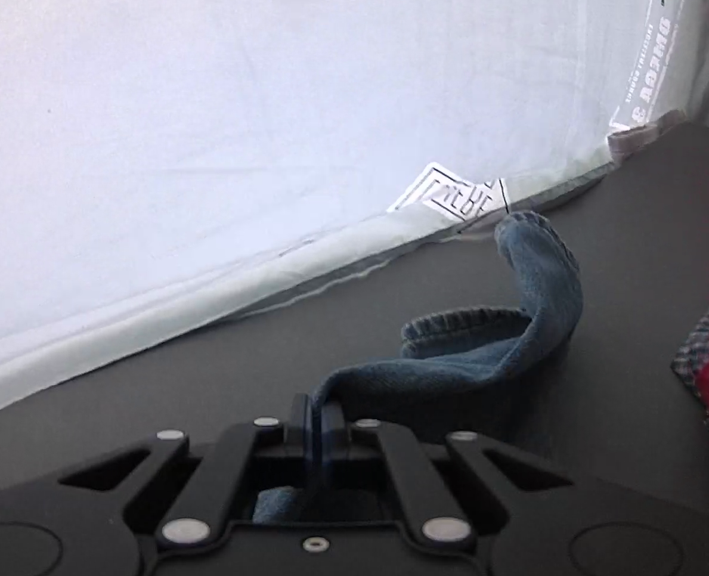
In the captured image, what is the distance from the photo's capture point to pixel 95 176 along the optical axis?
171 millimetres

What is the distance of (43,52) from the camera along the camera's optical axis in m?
0.12

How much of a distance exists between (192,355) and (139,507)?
23.5 cm

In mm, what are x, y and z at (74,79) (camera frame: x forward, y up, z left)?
(136, 84, 109)

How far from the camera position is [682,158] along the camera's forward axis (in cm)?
33.4

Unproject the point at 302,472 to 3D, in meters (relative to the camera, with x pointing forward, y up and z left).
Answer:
(0.093, -0.041, 0.011)

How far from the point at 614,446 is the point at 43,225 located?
323 mm

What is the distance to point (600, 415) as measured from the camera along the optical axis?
0.23 meters

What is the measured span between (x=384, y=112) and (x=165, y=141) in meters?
0.11

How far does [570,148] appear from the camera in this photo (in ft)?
1.09

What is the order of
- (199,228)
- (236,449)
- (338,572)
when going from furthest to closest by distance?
(199,228) > (236,449) > (338,572)

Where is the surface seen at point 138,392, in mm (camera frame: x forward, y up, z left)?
(264, -70, 143)

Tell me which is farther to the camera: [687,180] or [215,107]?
[687,180]

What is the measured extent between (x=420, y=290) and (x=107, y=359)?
0.23 meters

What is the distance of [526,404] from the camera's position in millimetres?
231

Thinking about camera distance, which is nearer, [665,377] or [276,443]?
[276,443]

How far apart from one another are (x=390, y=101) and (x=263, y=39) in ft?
0.26

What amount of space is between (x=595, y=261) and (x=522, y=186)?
8.4 centimetres

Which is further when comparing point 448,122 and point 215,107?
point 448,122

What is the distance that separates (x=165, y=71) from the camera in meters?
0.15

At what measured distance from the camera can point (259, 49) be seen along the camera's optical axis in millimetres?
168

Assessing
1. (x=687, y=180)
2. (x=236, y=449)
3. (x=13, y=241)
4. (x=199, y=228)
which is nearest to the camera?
(x=236, y=449)

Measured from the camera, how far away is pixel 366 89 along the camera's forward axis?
20.8 cm
